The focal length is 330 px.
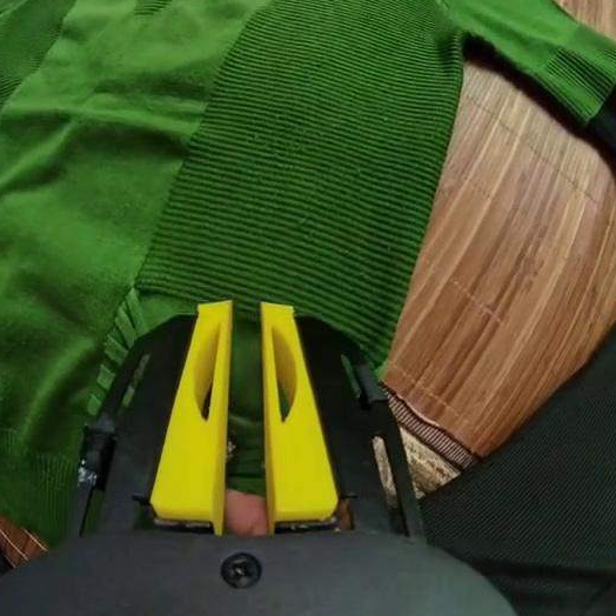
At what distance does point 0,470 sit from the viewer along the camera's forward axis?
0.680 ft

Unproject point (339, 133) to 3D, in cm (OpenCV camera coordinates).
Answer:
(2.5, -12.3, 21.7)

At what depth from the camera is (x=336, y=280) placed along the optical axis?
214 millimetres

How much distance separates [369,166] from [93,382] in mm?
251

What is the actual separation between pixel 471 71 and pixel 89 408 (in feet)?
1.351

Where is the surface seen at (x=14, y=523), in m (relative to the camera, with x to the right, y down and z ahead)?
(-0.320, 0.246, 0.221)

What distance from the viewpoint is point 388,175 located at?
0.215 metres

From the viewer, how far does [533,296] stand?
0.222 metres

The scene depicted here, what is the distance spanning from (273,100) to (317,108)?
33 millimetres

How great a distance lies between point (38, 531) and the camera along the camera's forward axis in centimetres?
21.5

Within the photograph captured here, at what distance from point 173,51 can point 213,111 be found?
0.265 feet

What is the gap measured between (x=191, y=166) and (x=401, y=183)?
147 mm

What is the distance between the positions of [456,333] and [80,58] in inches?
16.21

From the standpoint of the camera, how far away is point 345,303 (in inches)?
8.39

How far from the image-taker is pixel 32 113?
20.4 centimetres

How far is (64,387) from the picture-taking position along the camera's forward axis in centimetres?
19.9

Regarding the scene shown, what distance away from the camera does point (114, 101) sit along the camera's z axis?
0.705 ft

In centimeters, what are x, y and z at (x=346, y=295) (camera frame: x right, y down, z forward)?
(2.5, -0.8, 21.3)
